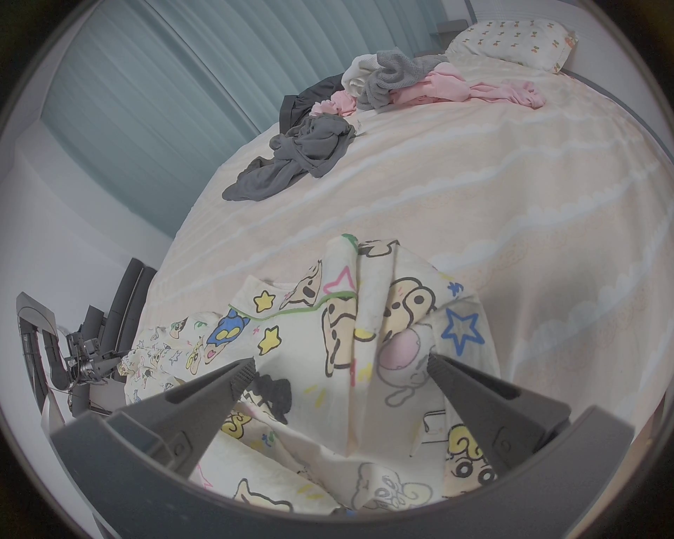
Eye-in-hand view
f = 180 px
So how far away from us is the spot at pixel (301, 428) in this picture? Give it in centimeters. Answer in a sentence. From the viewpoint of this photo, the spot at pixel (301, 428) is 6.9 centimeters away.
What's the camera's distance to the spot at pixel (428, 330)? Give it in centimeters. Answer in a sentence. The photo places the spot at pixel (428, 330) at a depth of 9.7 centimeters.
what is distance of the spot at pixel (434, 224) to the camera
Give it in centimeters. Answer in a sentence. Along the camera's viewing axis, the spot at pixel (434, 224) is 12.9 centimeters out.
Hey, which is nearer the camera, the spot at pixel (330, 378) or the spot at pixel (497, 202)? Answer in a sentence. From the camera's viewpoint, the closer of the spot at pixel (330, 378) and the spot at pixel (497, 202) is the spot at pixel (330, 378).
How do the spot at pixel (368, 233) and the spot at pixel (300, 116) compare, which is closer to the camera? Answer in a sentence. Between the spot at pixel (368, 233) and the spot at pixel (300, 116), the one that comes first in depth is the spot at pixel (368, 233).
Estimate the distance that separates the spot at pixel (330, 378) and the spot at pixel (300, 116). Give it in centimeters. Answer in a sentence. The distance separating the spot at pixel (330, 378) and the spot at pixel (300, 116) is roughly 61.5 centimeters.
Please give distance of the spot at pixel (428, 330) from the spot at pixel (301, 428). Give it in centimeters. Answer in a sentence. The Euclidean distance from the spot at pixel (428, 330) to the spot at pixel (301, 428) measures 8.6 centimeters.
